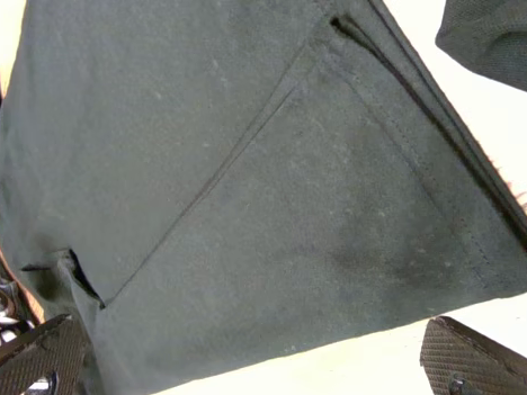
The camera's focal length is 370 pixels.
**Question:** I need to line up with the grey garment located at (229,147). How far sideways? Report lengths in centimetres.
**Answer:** Left 1.5 cm.

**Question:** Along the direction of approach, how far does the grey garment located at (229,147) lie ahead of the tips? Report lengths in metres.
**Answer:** About 0.143 m.

